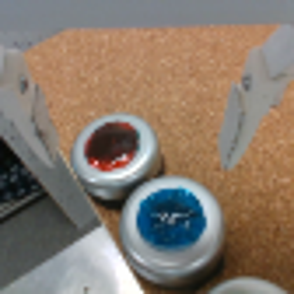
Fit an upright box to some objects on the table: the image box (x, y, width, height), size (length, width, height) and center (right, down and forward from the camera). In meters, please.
white round container: [70, 112, 91, 88]; [0.066, 0.066, 0.040]; [-0.024, 0.011, 0.293] m

